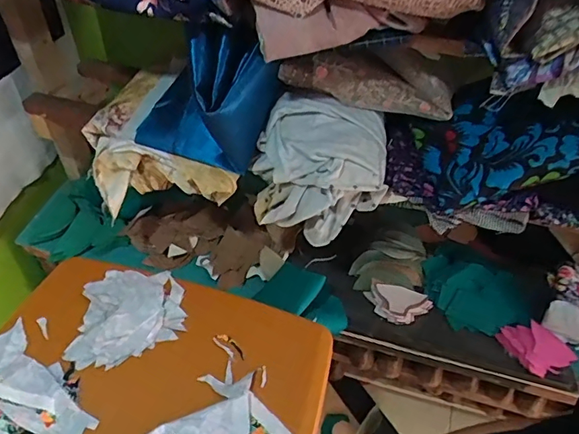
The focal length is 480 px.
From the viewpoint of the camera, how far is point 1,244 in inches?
39.96

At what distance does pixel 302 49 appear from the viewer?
57.4cm

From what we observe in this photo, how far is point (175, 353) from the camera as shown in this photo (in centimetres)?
69.1

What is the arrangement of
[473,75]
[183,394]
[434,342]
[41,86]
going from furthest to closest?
[41,86] → [434,342] → [473,75] → [183,394]

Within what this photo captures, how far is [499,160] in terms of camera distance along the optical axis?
64.3cm

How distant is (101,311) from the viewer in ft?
2.373

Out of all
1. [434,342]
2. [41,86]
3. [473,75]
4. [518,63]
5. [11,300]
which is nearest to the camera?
[518,63]

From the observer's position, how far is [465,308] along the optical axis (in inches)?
33.97

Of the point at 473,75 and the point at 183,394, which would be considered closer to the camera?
the point at 183,394

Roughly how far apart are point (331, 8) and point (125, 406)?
570 millimetres

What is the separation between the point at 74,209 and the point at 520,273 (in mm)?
905

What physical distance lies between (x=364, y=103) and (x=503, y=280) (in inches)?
18.17

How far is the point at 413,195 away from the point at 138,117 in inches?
17.07

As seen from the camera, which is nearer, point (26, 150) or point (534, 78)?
point (534, 78)

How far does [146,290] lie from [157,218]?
0.257 meters

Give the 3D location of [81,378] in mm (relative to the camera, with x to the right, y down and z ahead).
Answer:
(-285, 222, 656)

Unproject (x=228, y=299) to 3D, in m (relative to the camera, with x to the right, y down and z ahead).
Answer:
(-0.094, 0.129, 0.745)

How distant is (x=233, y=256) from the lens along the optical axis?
938 mm

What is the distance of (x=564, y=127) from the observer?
2.077 ft

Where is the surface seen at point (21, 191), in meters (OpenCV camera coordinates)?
(-0.579, -0.054, 1.029)

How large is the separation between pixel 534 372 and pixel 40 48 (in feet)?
3.393

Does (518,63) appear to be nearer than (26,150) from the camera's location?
Yes

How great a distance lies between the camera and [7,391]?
0.622 m
